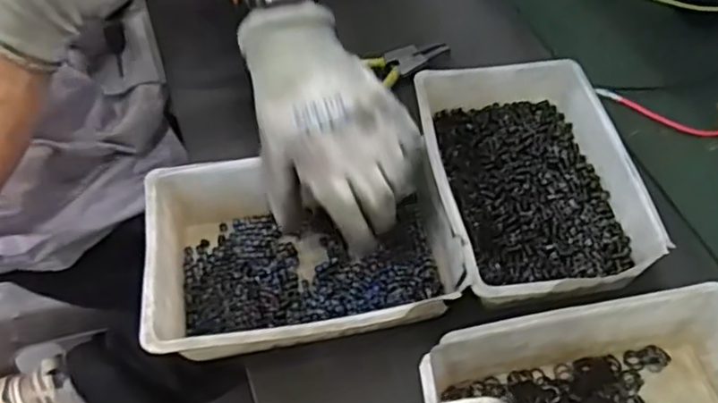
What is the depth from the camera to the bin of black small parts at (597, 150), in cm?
50.4
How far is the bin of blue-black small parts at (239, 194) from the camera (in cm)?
45.9
